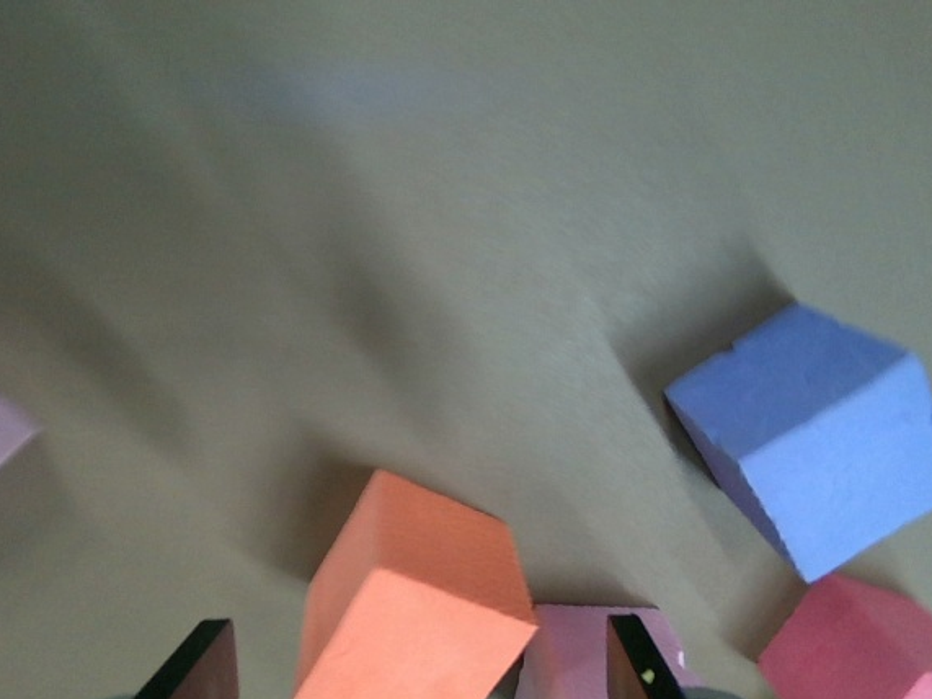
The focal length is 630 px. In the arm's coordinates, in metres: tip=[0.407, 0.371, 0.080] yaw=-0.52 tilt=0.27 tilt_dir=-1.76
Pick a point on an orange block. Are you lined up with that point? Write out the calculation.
Orange block: at (412, 611)
Going straight down, the gripper lands at: (412, 469)
Offset right in the image ≈ -0.003 m
Offset up in the image ≈ -0.019 m
Image right, in the arm's axes = (cos(yaw), sin(yaw)) = (cos(-0.52), sin(-0.52)) = (0.868, -0.497)
Image up, in the arm's axes = (-sin(yaw), cos(yaw)) = (0.497, 0.868)
Move = offset right · image right + offset up · image up = -0.003 · (0.868, -0.497) + (-0.019) · (0.497, 0.868) = (-0.012, -0.015) m
Goal = tip + move = (0.407, 0.371) + (-0.012, -0.015) = (0.395, 0.356) m
Distance to move = √((-0.012)² + (-0.015)²) = 0.019 m
Lined up (within 0.02 m)? 0.019 < 0.02, so yes
